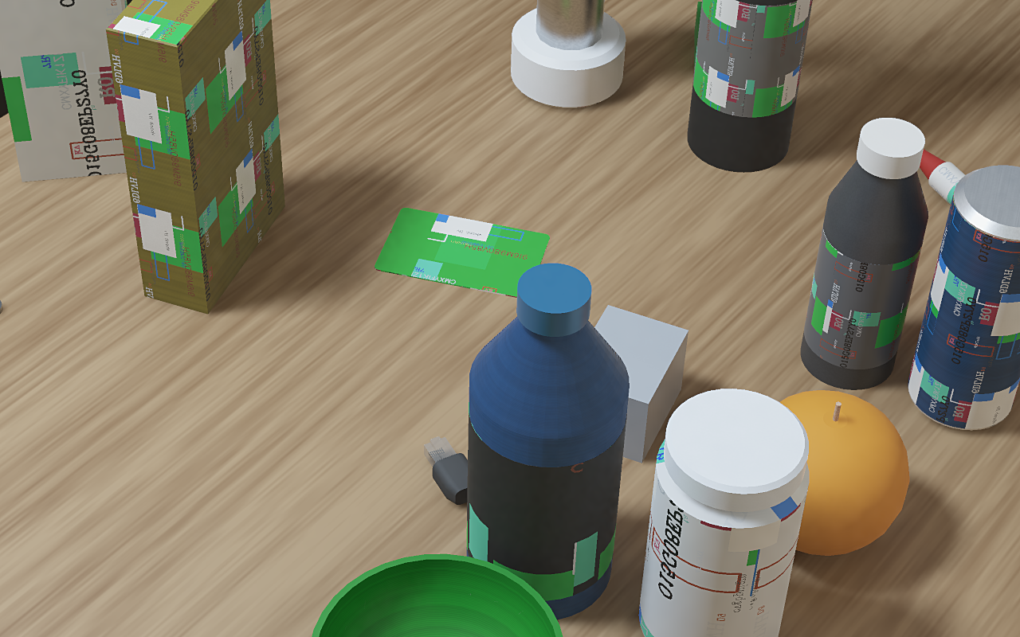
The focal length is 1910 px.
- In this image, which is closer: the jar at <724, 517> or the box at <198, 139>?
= jar
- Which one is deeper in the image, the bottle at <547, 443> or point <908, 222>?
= point <908, 222>
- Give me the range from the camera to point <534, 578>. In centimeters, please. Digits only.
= 84.3
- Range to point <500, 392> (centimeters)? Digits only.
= 78.4
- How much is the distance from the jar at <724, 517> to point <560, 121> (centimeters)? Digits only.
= 41.7
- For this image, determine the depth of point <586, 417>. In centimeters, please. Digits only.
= 78.2
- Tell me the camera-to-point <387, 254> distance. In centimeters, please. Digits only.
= 104.1
